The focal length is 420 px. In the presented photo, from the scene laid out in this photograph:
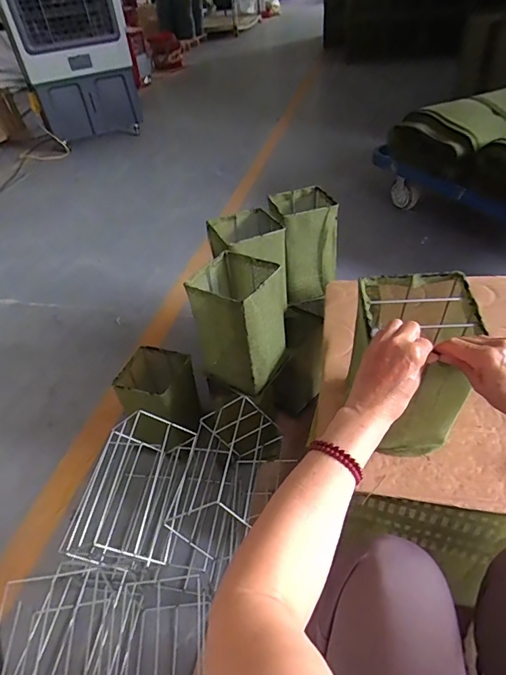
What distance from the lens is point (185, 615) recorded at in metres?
0.808

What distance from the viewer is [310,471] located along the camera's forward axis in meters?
0.390

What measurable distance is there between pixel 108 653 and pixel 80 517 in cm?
23.1

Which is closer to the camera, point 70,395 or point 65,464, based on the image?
point 65,464

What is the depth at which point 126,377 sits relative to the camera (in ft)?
3.218

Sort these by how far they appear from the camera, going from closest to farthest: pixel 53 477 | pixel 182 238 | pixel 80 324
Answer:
pixel 53 477
pixel 80 324
pixel 182 238

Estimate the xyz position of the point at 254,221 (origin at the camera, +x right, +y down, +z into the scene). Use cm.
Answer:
(0.4, -27.5, 99.6)

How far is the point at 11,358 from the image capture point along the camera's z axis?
1.325 metres

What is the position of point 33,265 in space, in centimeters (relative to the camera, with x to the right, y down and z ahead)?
(-101.2, -33.2, 193.8)

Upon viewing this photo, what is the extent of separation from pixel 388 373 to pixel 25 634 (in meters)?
0.718

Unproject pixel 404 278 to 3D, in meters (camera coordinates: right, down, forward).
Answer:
(0.210, -0.081, 0.582)

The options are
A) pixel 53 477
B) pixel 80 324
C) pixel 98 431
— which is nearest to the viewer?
pixel 53 477

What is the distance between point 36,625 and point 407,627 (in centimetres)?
61.8

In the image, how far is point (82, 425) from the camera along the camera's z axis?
4.202 feet

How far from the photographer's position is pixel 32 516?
1.050m

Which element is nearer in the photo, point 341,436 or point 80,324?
point 341,436

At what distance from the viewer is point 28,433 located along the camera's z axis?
3.913ft

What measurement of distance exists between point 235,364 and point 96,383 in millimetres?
716

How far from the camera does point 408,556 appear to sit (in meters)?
0.424

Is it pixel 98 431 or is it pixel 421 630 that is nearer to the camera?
pixel 421 630

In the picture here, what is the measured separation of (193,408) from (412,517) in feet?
1.590

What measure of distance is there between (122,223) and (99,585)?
161.5 cm

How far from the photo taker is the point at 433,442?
2.183 feet
